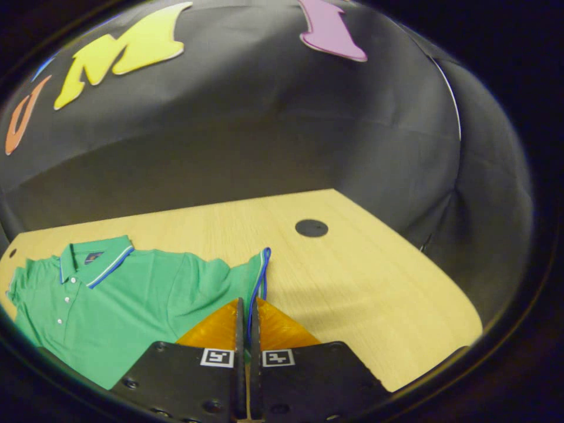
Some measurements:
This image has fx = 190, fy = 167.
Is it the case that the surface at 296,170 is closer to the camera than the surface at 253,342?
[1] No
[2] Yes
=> 1
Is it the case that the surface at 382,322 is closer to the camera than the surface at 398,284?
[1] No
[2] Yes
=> 2
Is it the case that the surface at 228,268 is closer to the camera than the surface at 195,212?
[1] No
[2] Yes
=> 2
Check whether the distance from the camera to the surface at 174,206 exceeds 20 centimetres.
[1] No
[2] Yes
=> 2
